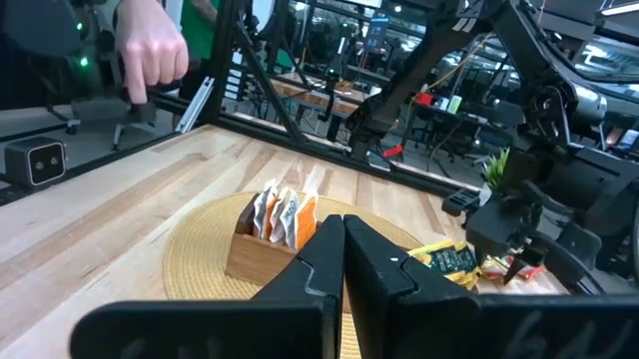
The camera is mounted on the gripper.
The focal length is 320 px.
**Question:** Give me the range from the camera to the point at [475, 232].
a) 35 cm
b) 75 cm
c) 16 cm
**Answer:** a)

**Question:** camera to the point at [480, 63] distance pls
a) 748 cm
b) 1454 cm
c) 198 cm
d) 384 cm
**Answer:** d)

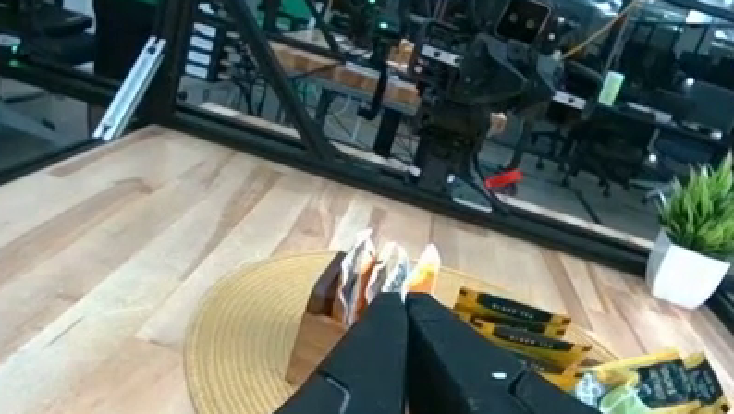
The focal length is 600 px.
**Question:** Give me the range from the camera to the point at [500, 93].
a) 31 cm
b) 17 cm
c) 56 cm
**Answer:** c)

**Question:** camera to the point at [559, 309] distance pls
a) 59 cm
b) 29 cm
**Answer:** a)

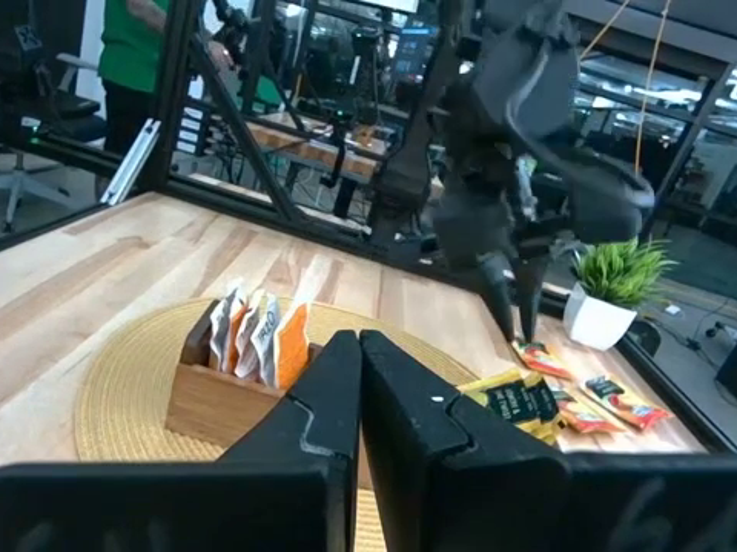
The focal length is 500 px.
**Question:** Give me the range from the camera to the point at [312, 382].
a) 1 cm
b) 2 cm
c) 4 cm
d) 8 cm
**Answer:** d)

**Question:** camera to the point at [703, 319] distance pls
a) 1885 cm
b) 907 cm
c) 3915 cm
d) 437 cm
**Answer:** d)

